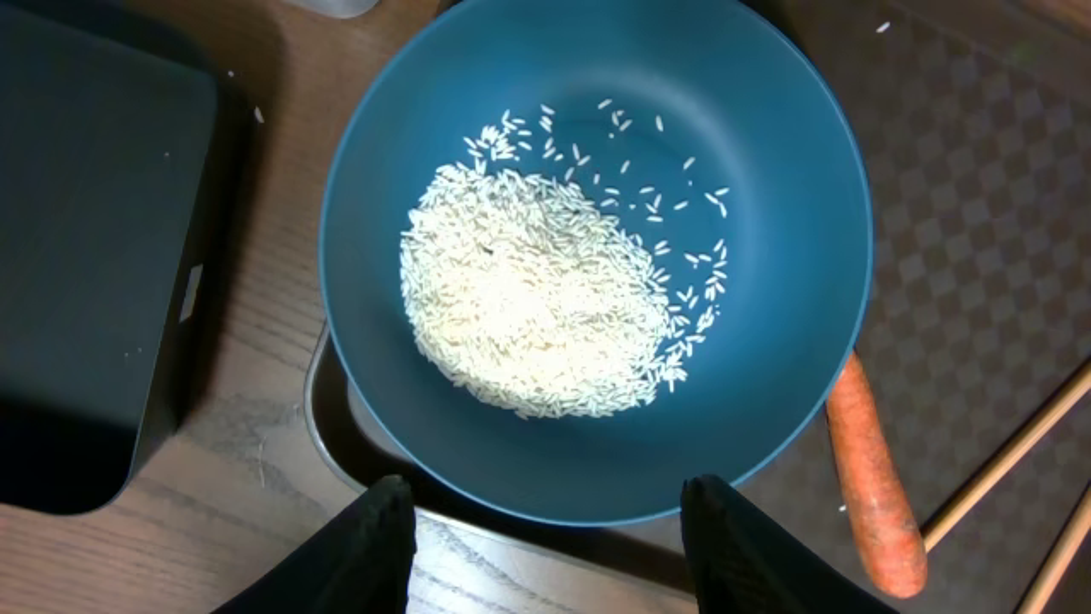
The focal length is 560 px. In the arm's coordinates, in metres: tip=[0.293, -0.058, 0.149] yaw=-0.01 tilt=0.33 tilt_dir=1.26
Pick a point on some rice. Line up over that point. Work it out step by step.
Rice: pixel (531, 299)
Going straight down, the gripper lands at: (512, 340)
Error right in the image ≈ 0.008 m
Error up in the image ≈ 0.018 m
Image right, in the arm's axes = (cos(yaw), sin(yaw)) = (cos(-0.01), sin(-0.01)) = (1.000, -0.010)
Image up, in the arm's axes = (-sin(yaw), cos(yaw)) = (0.010, 1.000)
Move = error right · image right + error up · image up = 0.008 · (1.000, -0.010) + 0.018 · (0.010, 1.000) = (0.008, 0.018) m
Goal = tip + move = (0.293, -0.058) + (0.008, 0.018) = (0.301, -0.040) m
Distance to move = √(0.008² + 0.018²) = 0.01970 m
Already lined up (within 0.02 m)? 0.01970 < 0.02, so yes
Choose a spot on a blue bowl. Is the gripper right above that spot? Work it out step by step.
Blue bowl: pixel (769, 203)
Going straight down, the gripper lands at: (512, 340)
Error right in the image ≈ 0.107 m
Error up in the image ≈ 0.059 m
Image right, in the arm's axes = (cos(yaw), sin(yaw)) = (cos(-0.01), sin(-0.01)) = (1.000, -0.010)
Image up, in the arm's axes = (-sin(yaw), cos(yaw)) = (0.010, 1.000)
Move = error right · image right + error up · image up = 0.107 · (1.000, -0.010) + 0.059 · (0.010, 1.000) = (0.108, 0.058) m
Goal = tip + move = (0.293, -0.058) + (0.108, 0.058) = (0.401, 0.000) m
Distance to move = √(0.108² + 0.058²) = 0.123 m
Lined up (within 0.02 m)? 0.123 ≥ 0.02, so no
